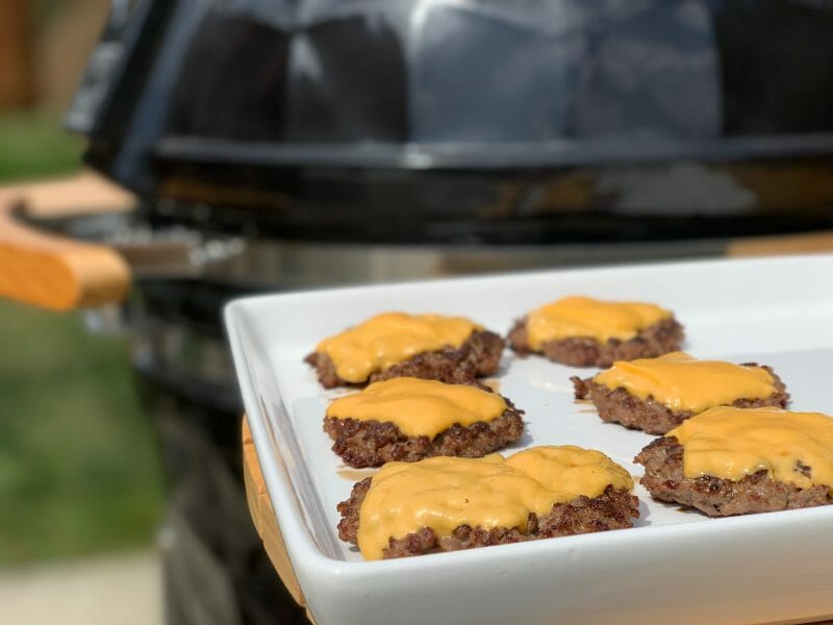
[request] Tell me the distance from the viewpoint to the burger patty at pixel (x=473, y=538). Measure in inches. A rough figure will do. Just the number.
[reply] 25
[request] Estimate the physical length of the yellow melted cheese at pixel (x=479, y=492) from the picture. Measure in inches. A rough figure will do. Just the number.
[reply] 4
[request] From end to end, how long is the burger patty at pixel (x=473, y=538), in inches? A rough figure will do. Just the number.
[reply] 4
